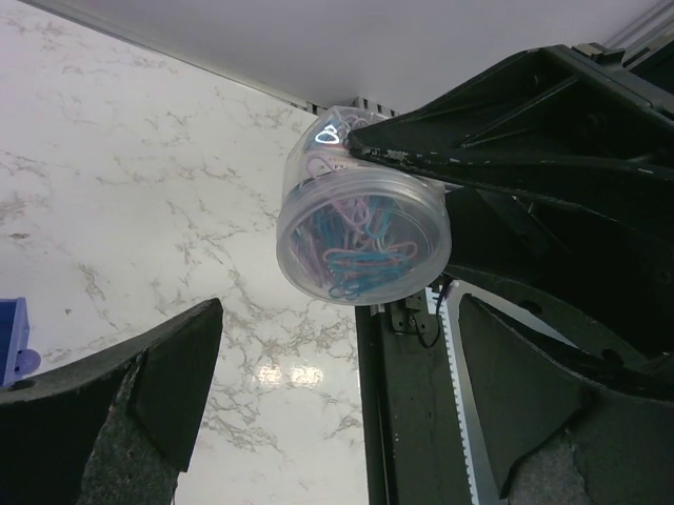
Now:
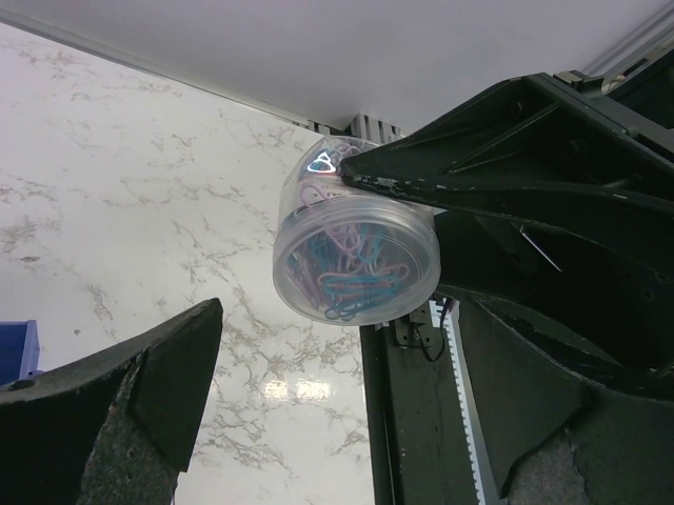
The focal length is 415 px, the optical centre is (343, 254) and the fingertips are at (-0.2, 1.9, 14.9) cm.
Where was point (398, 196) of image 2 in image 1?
[409, 170]
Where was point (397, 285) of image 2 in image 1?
[405, 264]
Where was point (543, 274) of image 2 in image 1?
[554, 255]
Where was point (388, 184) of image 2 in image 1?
[398, 157]
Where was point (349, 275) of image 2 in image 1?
[356, 252]
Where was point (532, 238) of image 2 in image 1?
[541, 219]
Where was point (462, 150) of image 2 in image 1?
[476, 124]
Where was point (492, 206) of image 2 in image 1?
[507, 182]
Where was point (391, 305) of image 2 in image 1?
[396, 285]
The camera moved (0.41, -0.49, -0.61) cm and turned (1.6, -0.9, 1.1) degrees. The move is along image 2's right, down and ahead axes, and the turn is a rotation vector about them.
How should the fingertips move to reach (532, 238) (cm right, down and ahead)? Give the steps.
In image 1: (541, 219)
Lens distortion: small
With the camera's turn undone = (541, 219) rotated by (-1.6, 0.9, -1.1) degrees = (548, 227)
Shift in x = 548 - 532 = 16 px
Pixels from centre = 548 - 343 = 205 px
Depth = (focal length * move right - pixels from centre * move ahead) / shift = (415 * 0.41 - 205 * (-0.61)) / 16 = (170.15 - (-125.05)) / 16 = 295.2 / 16 = 18.4 cm
Right of the camera = (x - centre x) * depth / focal length = (532 - 343) * 18.4 / 415 = 8.4 cm
Down from the camera = (y - centre y) * depth / focal length = (238 - 254) * 18.4 / 415 = -0.7 cm
Offset = (right, down, depth) - fingertips = (8.4, -0.7, 18.4) - (-0.2, 1.9, 14.9) = (8.6, -2.6, 3.5) cm
Would closing now pinch that exact spot? no
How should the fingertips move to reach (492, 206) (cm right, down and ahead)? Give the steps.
In image 1: (507, 182)
Lens distortion: small
With the camera's turn undone = (507, 182) rotated by (-1.6, 0.9, -1.1) degrees = (513, 190)
Shift in x = 513 - 492 = 21 px
Pixels from centre = 513 - 343 = 170 px
Depth = (focal length * move right - pixels from centre * move ahead) / shift = (415 * 0.41 - 170 * (-0.61)) / 21 = (170.15 - (-103.7)) / 21 = 273.85 / 21 = 13.0 cm
Right of the camera = (x - centre x) * depth / focal length = (492 - 343) * 13.0 / 415 = 4.7 cm
Down from the camera = (y - centre y) * depth / focal length = (206 - 254) * 13.0 / 415 = -1.5 cm
Offset = (right, down, depth) - fingertips = (4.7, -1.5, 13.0) - (-0.2, 1.9, 14.9) = (4.9, -3.4, -1.9) cm
Would closing now pinch that exact spot? no
